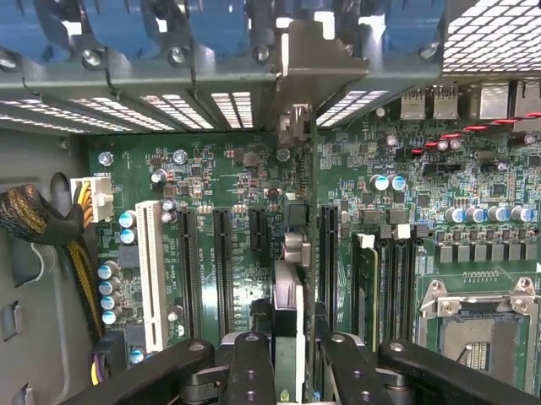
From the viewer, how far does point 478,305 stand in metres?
0.20

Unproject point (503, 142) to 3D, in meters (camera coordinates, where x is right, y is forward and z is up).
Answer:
(0.139, 0.195, 0.038)

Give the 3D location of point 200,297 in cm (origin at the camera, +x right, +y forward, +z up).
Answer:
(-4.1, 19.8, -5.4)

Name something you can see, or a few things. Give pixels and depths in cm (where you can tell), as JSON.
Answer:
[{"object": "gpu", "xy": [289, 297]}, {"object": "green motherboard", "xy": [228, 182], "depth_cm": 19.2}, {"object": "bare CPU socket", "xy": [482, 329], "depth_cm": 20.5}, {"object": "fitted RAM stick", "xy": [364, 287], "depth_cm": 18.5}]

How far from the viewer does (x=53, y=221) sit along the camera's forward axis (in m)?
0.13

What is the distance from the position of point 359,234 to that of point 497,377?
0.441ft

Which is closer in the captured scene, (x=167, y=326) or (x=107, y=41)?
(x=107, y=41)

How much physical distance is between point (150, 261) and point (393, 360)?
0.14 metres

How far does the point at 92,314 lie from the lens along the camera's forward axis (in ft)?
0.63

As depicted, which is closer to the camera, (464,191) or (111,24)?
(111,24)

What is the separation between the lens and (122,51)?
74 millimetres

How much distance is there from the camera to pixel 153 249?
0.604 feet

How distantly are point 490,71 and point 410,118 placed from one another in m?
0.04

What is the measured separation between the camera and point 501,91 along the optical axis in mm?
164

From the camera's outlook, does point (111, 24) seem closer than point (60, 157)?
Yes

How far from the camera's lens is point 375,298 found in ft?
0.56

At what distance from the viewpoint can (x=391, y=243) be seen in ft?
0.63

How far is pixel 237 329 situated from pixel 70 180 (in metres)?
0.12
